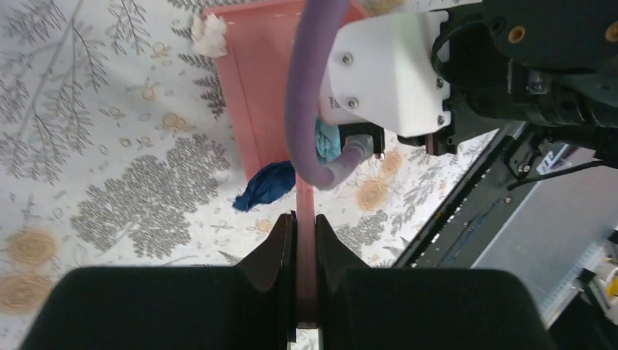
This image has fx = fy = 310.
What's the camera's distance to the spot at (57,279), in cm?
25.2 cm

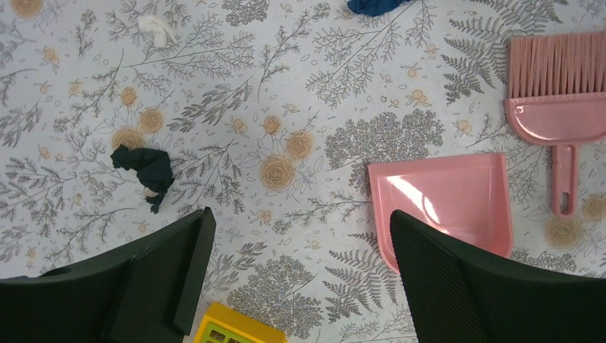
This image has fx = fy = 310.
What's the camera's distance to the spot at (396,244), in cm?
13.9 cm

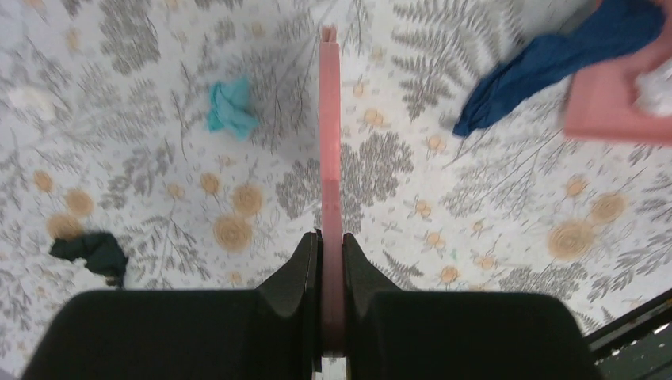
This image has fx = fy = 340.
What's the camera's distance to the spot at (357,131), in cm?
30.0 cm

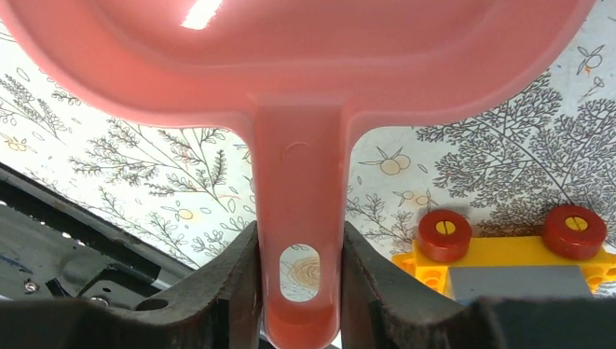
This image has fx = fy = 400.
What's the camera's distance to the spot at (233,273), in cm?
9.2 cm

